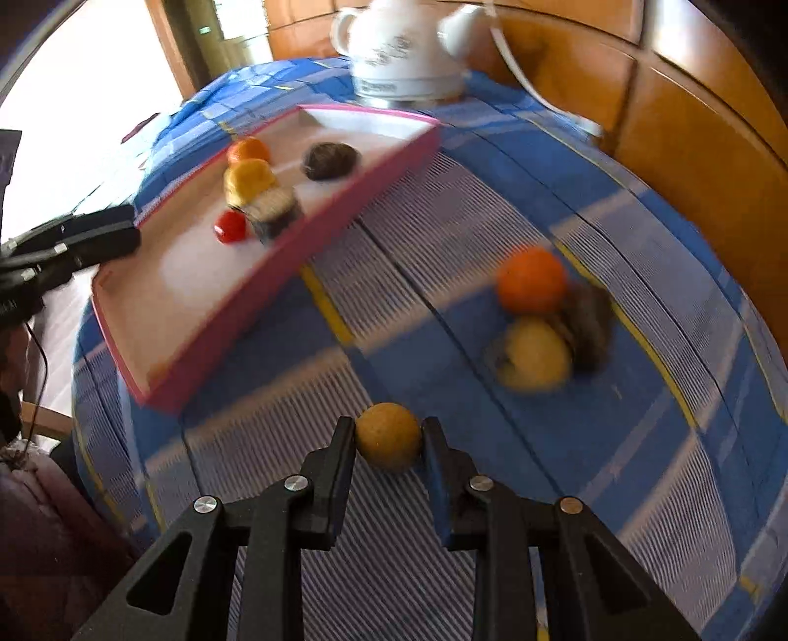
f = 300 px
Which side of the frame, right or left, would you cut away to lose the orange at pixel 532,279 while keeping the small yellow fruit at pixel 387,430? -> Right.
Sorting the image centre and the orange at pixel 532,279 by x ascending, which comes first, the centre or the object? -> The centre.
